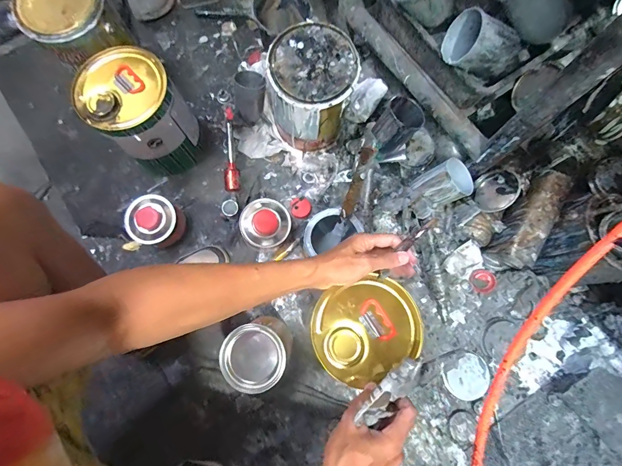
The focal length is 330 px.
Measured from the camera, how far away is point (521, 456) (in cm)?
63.9

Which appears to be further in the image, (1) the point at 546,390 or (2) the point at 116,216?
(2) the point at 116,216

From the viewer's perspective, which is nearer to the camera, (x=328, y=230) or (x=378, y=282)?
(x=378, y=282)

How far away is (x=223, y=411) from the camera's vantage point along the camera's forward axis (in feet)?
2.134

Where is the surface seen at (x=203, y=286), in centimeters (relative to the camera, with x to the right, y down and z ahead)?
(-11.8, 5.9, 36.4)

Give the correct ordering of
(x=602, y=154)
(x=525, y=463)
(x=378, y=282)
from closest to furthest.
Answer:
(x=378, y=282) → (x=602, y=154) → (x=525, y=463)

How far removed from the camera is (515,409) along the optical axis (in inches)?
25.82

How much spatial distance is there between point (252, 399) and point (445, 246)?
0.519m

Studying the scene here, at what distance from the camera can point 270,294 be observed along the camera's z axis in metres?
0.410

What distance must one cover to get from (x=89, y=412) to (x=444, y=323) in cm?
72.4

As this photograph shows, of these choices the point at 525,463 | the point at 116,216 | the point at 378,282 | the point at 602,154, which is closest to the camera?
the point at 378,282

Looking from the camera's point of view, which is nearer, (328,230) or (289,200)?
(328,230)

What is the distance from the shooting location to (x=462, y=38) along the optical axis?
1.836ft

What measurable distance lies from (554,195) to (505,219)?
0.093m

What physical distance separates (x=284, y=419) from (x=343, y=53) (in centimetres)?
69.7

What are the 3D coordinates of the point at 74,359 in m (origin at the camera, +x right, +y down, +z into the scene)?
(-0.196, 0.105, 0.274)

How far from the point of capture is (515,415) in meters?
0.654

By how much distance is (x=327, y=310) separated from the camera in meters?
0.493

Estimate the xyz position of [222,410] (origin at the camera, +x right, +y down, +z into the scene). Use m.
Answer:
(-0.174, 0.350, 0.651)

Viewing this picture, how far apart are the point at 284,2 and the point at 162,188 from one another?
0.523 metres

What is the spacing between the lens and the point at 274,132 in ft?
2.568

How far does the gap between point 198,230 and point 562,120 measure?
0.755 metres

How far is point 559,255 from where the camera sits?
24.24 inches
